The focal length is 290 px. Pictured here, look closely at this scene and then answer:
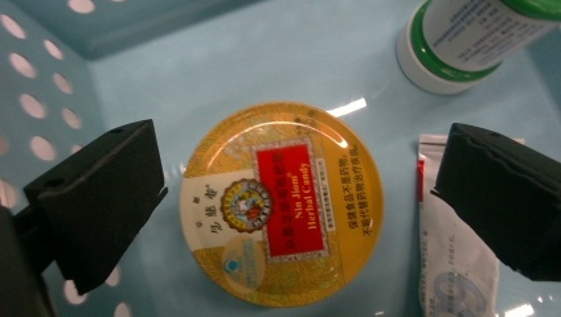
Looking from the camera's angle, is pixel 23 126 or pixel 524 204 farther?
pixel 23 126

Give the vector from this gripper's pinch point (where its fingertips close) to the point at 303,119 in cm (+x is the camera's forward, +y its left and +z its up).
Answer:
(-0.7, -0.3, 0.9)

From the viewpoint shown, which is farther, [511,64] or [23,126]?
[511,64]

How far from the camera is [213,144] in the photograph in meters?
0.10

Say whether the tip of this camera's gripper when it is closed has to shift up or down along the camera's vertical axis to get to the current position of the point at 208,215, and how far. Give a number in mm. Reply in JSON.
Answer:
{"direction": "down", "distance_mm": 24}

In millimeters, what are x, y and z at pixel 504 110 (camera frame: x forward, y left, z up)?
(126, -99, 21)

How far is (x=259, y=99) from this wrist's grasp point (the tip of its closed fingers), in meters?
0.03

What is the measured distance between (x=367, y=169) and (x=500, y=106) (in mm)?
78

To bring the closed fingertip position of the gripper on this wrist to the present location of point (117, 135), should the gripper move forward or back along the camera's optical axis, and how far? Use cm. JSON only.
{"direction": "back", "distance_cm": 3.3}

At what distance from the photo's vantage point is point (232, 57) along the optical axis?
0.13m

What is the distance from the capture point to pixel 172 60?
0.13 m

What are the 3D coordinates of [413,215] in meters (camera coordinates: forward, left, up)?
(0.120, -0.056, -0.024)

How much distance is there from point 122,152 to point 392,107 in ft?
0.35

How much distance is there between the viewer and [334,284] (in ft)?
0.31

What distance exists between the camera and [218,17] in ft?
0.45

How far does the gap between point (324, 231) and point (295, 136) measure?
3.4cm

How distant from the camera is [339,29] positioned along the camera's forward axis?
133 millimetres

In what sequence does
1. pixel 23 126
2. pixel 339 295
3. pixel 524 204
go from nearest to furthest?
pixel 524 204 < pixel 23 126 < pixel 339 295

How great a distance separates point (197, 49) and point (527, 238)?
5.34 inches

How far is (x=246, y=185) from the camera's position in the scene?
0.323 ft

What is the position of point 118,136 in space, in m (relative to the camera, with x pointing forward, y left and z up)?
(0.073, 0.041, 0.006)

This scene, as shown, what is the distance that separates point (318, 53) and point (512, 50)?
71 millimetres

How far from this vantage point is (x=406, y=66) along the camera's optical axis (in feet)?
0.40

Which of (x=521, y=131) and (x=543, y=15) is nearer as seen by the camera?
(x=543, y=15)

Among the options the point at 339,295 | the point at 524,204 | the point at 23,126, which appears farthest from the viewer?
the point at 339,295

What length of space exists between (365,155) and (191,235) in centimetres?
6.6

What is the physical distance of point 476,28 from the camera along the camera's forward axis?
89 mm
